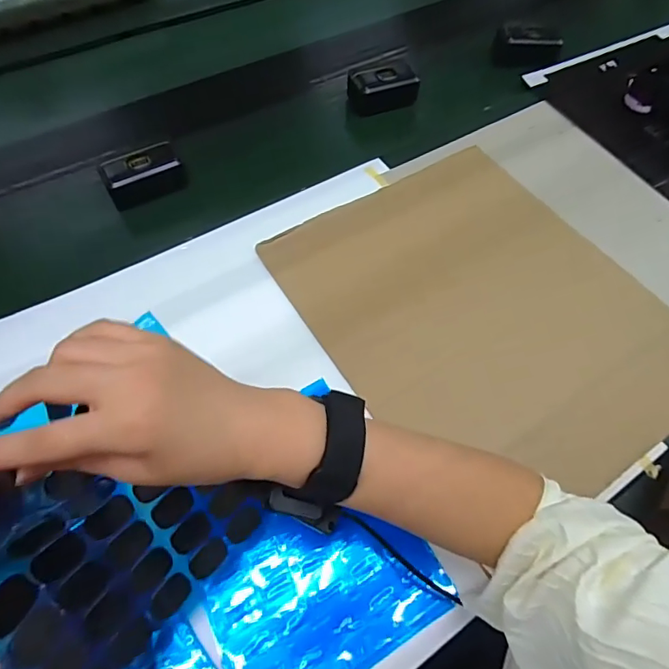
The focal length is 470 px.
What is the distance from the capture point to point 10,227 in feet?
1.65

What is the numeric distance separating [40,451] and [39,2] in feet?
2.39

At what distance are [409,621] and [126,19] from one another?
2.957 ft

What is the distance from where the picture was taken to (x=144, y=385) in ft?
0.69

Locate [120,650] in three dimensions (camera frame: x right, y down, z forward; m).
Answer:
(-0.117, 0.170, 0.273)

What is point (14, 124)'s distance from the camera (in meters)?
0.83

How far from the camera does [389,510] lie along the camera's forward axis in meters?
0.30

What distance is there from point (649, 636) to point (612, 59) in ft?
2.42

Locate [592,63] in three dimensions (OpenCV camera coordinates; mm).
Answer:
(373, -395, 656)

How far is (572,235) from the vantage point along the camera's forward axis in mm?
460

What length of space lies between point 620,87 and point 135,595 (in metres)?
0.78

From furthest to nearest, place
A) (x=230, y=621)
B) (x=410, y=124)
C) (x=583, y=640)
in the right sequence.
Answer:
(x=410, y=124)
(x=230, y=621)
(x=583, y=640)

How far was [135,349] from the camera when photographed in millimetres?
222

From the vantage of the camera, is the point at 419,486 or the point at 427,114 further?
the point at 427,114

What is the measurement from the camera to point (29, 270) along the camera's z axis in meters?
0.51

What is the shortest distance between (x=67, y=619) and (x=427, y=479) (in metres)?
0.21

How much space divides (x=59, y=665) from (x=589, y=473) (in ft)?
1.20

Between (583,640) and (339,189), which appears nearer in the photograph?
(583,640)

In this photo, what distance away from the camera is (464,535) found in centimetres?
29.7

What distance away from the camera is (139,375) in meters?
0.21

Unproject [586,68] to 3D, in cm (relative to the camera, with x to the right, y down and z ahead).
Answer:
(36.4, -38.7, 65.5)

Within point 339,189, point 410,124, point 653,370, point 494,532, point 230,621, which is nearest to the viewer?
point 494,532
